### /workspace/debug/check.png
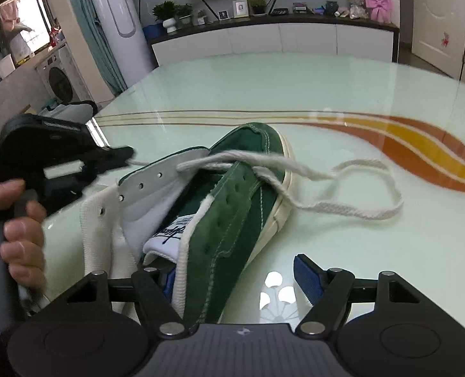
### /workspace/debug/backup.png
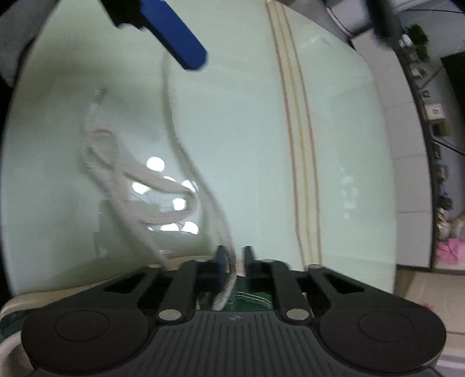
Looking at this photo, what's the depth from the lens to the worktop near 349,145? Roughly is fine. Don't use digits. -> three hundred fifty-seven millimetres
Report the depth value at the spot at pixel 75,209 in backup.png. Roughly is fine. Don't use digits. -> one hundred sixty-two millimetres
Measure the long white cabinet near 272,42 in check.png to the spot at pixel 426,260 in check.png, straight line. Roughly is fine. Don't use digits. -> one thousand nine hundred thirty-nine millimetres
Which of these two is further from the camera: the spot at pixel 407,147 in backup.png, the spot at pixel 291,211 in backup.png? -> the spot at pixel 407,147 in backup.png
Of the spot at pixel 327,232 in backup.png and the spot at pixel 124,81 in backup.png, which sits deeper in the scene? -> the spot at pixel 327,232 in backup.png
